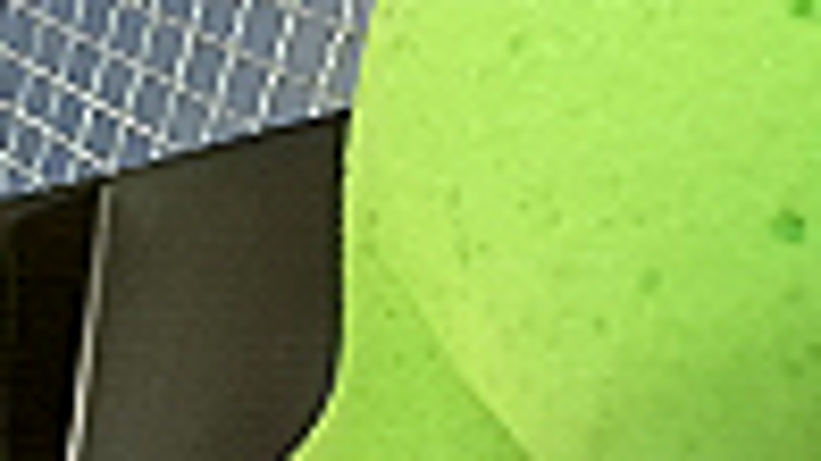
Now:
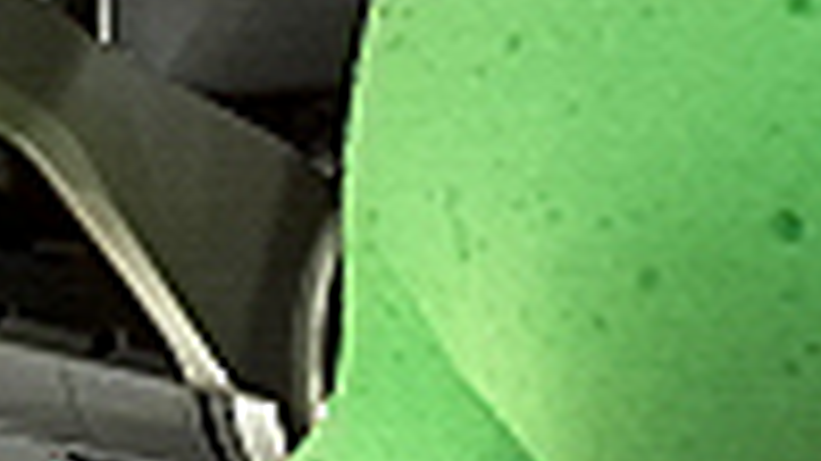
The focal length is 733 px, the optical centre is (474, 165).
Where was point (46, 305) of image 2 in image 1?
out of view
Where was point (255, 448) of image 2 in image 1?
out of view
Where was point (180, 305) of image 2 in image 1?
out of view
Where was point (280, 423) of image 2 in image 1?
out of view
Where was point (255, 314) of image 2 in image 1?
out of view
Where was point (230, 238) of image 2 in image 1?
out of view
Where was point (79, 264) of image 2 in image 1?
out of view
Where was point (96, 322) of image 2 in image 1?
out of view
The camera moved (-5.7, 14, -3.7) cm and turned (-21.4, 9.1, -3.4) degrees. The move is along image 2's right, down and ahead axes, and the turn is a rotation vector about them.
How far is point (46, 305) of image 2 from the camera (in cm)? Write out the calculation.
Match in image 1: out of view, so can't triangulate
Depth ≈ 17.8 cm
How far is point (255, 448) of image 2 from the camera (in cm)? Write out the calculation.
Match in image 1: out of view, so can't triangulate
Depth ≈ 21.8 cm
